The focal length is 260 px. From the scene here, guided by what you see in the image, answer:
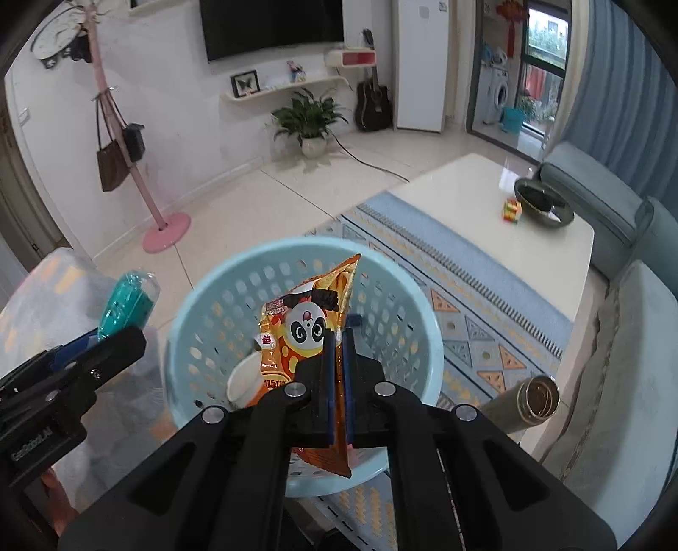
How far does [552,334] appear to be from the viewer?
0.443 m

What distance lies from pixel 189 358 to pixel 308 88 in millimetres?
2004

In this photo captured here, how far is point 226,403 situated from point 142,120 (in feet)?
5.418

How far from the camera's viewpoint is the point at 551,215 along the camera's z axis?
25.17 inches

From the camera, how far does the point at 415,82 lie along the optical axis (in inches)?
67.66

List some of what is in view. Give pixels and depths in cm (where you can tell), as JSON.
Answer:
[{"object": "orange snack bag", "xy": [305, 326], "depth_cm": 14.5}, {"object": "sofa", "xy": [627, 382]}, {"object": "metallic cylinder", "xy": [534, 401], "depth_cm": 22.7}, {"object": "white cup", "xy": [244, 382], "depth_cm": 30.5}, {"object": "teal cup", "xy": [127, 305]}, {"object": "basket", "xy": [212, 305], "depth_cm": 28.1}]

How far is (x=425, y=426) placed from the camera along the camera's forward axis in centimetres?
6.1

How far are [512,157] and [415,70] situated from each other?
47.17 inches

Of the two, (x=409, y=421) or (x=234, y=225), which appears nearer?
(x=409, y=421)

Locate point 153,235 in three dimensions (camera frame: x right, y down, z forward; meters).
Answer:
(-1.176, -0.253, 1.332)

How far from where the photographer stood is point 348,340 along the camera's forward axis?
0.110 metres

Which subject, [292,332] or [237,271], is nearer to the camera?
[292,332]

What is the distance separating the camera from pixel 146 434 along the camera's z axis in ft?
0.956

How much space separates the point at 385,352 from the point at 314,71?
6.694 feet

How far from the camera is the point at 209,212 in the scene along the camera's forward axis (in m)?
1.456

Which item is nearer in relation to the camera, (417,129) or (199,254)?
(199,254)

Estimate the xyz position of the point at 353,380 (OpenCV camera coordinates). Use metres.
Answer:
(0.005, 0.036, 0.085)

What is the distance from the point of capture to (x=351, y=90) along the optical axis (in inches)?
70.93
